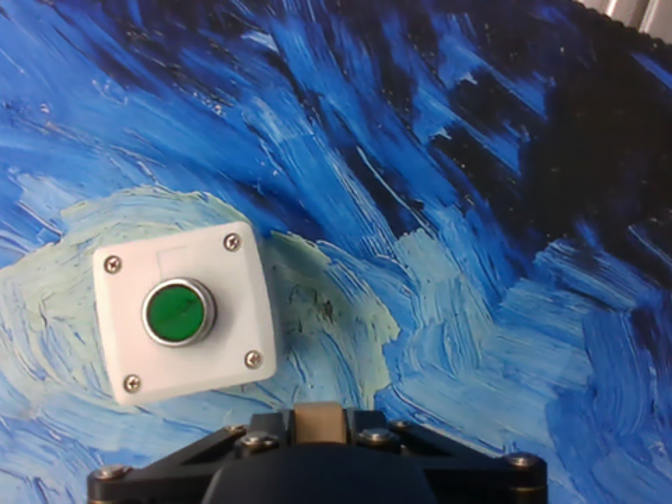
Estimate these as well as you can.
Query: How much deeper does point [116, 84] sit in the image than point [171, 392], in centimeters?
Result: 8.0 cm.
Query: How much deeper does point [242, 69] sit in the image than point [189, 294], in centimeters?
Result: 8.9 cm.
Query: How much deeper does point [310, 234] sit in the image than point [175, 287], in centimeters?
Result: 8.1 cm.
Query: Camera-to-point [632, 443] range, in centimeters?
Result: 32.9 cm.
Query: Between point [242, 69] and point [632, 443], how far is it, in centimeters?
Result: 28.3 cm.
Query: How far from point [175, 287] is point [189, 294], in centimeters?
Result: 0.6 cm.
